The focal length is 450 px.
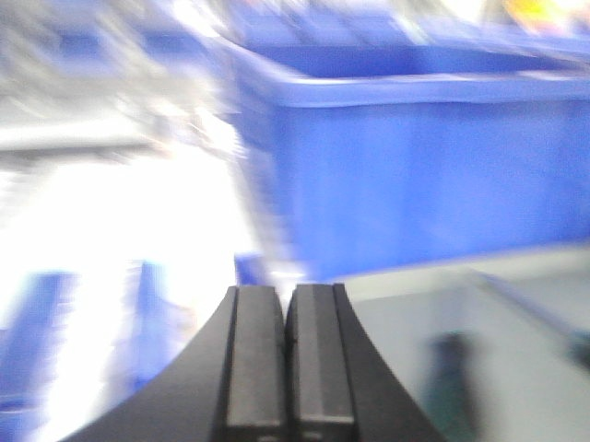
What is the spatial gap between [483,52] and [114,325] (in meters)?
0.594

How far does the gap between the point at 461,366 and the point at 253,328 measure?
0.747ft

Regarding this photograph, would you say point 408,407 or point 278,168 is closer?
point 408,407

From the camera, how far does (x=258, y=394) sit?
3.00 inches

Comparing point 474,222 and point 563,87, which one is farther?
point 474,222

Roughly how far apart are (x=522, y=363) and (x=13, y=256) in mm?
474

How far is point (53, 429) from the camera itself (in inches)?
9.93

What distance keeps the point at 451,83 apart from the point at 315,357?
0.884 ft

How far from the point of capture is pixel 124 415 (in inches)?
2.60

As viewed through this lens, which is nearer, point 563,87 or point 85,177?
point 563,87

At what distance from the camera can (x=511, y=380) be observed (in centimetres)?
26.8

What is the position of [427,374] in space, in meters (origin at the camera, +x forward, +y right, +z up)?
(0.271, 0.084, -0.102)

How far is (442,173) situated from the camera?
1.139ft

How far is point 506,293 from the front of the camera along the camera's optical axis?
1.161 ft

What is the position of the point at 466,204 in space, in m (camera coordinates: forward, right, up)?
(0.364, 0.144, -0.002)

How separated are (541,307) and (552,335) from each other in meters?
0.034

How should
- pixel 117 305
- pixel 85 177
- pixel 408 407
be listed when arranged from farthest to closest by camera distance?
pixel 85 177 > pixel 117 305 > pixel 408 407

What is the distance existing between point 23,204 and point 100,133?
10.31 inches

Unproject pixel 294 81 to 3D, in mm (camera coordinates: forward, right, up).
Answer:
(308, 6, 81)

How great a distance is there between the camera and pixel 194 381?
2.96 inches

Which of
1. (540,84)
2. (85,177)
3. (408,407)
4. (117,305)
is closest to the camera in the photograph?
(408,407)

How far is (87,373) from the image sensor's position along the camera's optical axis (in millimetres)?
291

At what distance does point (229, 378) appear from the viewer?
0.259 ft
